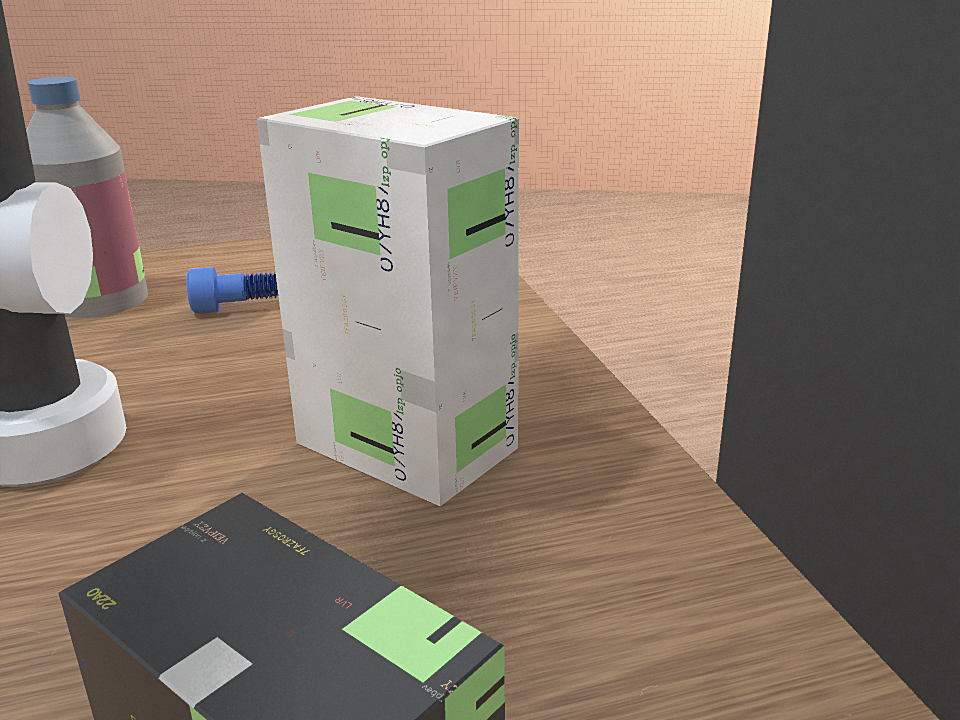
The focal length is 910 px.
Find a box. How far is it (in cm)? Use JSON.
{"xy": [398, 285], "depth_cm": 38.8}
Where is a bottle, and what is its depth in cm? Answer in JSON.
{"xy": [96, 185], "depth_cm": 60.5}
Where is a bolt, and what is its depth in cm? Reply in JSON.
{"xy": [226, 288], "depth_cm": 63.0}
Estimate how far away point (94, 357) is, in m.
0.578
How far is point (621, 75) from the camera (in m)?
2.950
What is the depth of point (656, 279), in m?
2.362
